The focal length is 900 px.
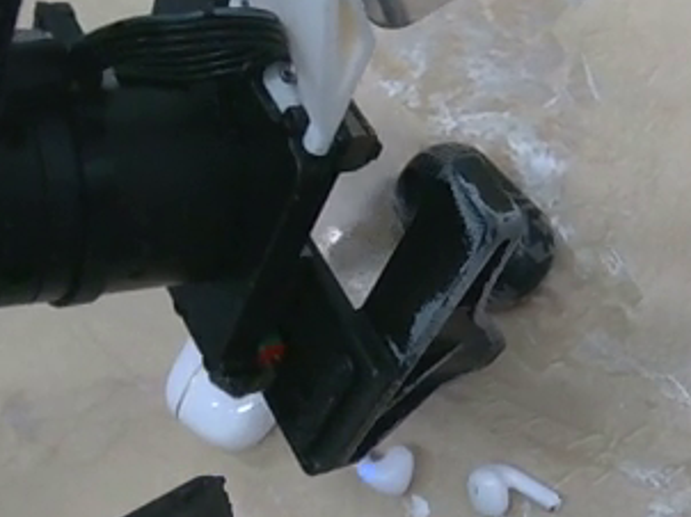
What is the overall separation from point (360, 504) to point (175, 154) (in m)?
0.165

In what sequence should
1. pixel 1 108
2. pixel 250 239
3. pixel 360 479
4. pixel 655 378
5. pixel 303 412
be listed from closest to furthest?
pixel 1 108 < pixel 250 239 < pixel 303 412 < pixel 655 378 < pixel 360 479

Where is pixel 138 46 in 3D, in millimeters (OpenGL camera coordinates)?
(-42, 43, -202)

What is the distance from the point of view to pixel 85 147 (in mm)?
195

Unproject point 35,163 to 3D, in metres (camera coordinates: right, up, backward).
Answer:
(-0.059, 0.017, -0.189)

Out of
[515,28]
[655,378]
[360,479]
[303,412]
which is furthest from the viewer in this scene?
[515,28]

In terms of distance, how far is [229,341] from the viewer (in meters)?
0.235

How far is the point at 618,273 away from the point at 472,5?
0.126m

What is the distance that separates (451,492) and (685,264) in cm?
11.4

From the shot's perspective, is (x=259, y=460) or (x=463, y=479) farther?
(x=259, y=460)

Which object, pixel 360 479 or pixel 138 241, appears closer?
pixel 138 241

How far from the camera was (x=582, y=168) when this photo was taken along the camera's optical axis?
0.326 metres

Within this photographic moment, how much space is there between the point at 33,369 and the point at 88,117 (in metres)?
0.231

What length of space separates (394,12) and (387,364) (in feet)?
0.263

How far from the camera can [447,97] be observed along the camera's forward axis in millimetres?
357

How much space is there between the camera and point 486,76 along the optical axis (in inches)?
13.91

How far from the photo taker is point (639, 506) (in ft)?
0.919

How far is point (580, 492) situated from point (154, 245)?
0.166m

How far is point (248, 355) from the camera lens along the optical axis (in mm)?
242

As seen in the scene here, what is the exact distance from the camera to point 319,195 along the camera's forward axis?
0.667 feet

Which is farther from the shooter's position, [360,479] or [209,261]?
[360,479]

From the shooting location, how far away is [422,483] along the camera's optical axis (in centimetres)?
31.4

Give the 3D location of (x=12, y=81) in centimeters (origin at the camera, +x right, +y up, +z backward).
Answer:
(-6.3, 3.3, -19.0)
